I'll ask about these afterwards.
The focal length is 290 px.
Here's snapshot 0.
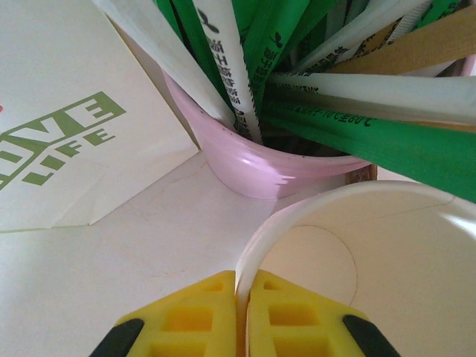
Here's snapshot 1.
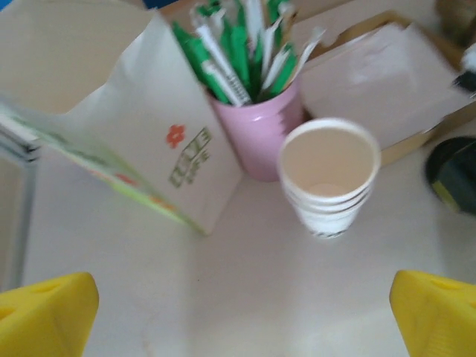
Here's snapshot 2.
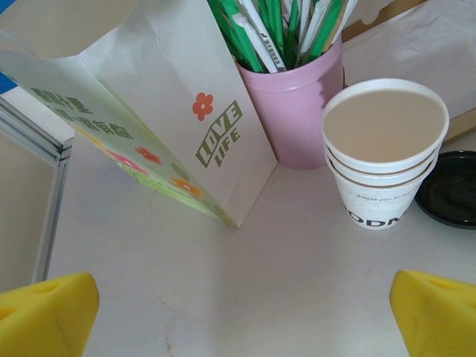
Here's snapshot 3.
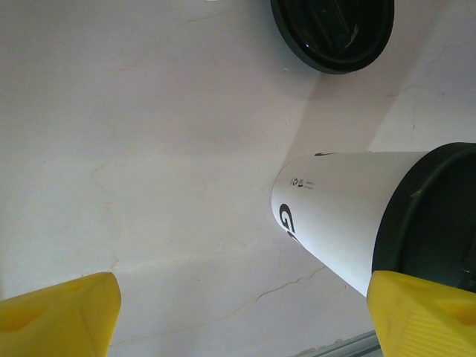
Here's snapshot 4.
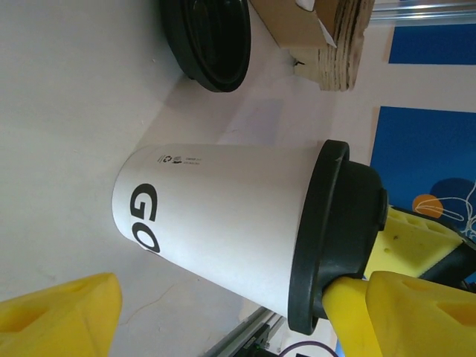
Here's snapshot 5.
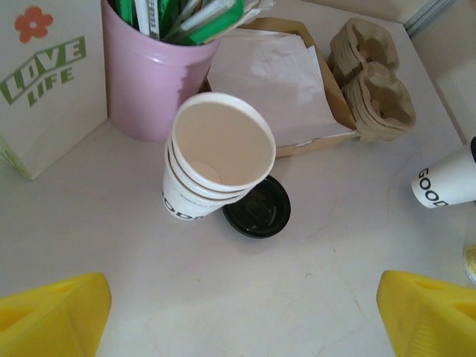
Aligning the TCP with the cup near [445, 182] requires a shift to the right.
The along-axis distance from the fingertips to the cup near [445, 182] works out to 12.3 in.
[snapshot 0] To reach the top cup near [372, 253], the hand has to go right.
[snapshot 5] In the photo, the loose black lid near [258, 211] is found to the right of the gripper.
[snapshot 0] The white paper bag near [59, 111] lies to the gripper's left.
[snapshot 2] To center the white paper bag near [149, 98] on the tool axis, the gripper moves 2.7 in left and 1.3 in up.
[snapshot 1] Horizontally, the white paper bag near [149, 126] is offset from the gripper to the left.
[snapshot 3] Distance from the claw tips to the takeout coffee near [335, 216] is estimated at 2.6 in.
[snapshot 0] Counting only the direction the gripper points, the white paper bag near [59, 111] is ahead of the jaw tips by 1.4 in.
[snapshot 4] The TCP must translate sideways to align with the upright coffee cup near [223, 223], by 0.3 in left.
